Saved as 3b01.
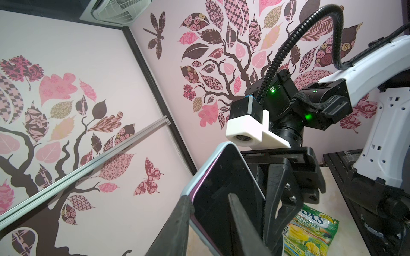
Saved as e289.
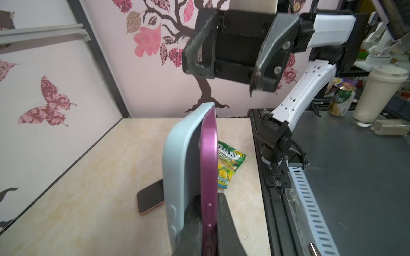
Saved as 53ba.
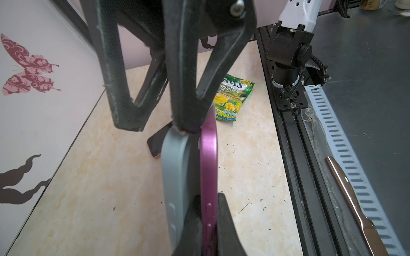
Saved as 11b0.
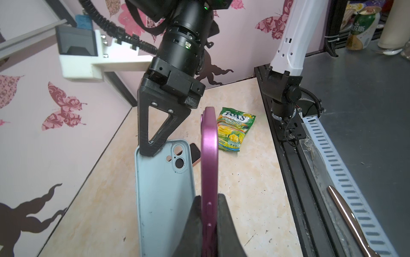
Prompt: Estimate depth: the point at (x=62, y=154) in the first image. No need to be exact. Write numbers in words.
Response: Forty-nine centimetres.

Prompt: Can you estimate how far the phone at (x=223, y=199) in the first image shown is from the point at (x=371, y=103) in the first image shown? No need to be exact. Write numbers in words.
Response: Seventy-three centimetres.

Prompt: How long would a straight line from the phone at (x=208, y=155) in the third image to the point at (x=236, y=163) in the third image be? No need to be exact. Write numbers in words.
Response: Thirty centimetres.

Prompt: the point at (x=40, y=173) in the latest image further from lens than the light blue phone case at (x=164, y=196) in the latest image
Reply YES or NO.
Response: YES.

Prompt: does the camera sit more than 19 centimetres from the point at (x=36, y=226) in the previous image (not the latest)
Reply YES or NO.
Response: YES.

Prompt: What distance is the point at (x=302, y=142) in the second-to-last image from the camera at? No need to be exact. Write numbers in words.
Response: Thirty-three centimetres.

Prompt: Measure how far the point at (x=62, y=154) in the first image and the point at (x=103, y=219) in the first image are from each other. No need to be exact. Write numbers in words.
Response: Twenty-seven centimetres.

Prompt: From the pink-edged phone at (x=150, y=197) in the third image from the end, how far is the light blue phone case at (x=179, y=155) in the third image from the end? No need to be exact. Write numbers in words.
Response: Forty-three centimetres.

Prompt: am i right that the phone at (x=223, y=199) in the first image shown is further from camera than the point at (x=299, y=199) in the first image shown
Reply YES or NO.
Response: NO.

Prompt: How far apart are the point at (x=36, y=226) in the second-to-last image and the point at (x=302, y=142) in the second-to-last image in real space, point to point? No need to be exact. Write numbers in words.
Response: Seventy-two centimetres.

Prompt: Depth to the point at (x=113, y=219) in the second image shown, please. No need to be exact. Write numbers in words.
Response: Thirty-nine centimetres.

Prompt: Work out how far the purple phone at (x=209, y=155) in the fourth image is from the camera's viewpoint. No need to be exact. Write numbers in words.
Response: Six centimetres.

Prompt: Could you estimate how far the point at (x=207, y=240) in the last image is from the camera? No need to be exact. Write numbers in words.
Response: Seven centimetres.

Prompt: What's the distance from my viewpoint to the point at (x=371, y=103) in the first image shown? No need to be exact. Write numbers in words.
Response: Fifty-three centimetres.

